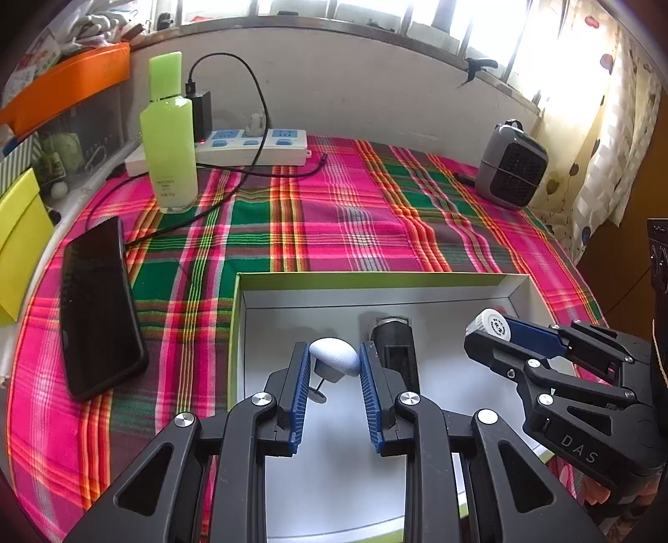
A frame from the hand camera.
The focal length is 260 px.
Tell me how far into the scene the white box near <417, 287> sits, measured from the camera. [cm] about 17.2 cm
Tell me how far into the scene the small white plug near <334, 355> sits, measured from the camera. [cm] about 10.9 cm
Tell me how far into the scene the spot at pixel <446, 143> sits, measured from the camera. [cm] about 49.1 cm
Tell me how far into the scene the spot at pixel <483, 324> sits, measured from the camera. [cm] about 13.5 cm
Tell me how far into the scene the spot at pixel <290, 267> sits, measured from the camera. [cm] about 19.2 cm
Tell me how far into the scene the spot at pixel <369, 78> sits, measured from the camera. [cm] about 36.8 cm
